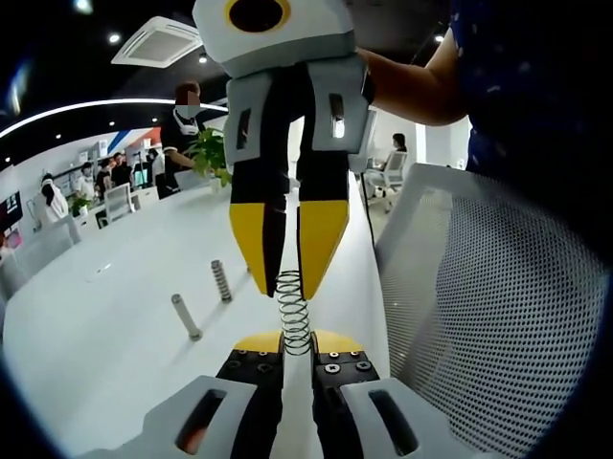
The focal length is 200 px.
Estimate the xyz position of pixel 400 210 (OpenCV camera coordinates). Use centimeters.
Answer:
(16.0, -4.2, 30.4)

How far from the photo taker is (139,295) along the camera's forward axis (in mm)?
241

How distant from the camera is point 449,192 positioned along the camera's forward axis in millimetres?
202

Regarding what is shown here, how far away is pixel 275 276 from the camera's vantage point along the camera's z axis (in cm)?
10.3

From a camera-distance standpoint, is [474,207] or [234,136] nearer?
[234,136]

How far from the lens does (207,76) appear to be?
9.398 ft

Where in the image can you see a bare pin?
(187,316)

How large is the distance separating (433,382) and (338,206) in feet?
0.553

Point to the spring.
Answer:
[292, 311]

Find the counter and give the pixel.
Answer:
(114, 374)

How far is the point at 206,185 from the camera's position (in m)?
1.290

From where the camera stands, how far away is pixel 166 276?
292 mm

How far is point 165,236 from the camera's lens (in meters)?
0.472

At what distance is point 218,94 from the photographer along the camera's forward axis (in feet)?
12.132

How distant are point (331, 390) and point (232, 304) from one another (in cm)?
21.0

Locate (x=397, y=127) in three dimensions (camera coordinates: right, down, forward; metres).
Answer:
(2.169, -2.492, 3.789)

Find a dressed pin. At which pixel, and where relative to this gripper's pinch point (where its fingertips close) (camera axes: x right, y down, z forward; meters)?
(222, 280), offset (-0.101, -0.005, 0.113)

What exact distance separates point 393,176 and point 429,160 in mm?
1317

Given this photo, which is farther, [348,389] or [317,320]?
[317,320]

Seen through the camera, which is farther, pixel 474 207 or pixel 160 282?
pixel 160 282

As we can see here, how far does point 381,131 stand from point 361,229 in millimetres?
4609
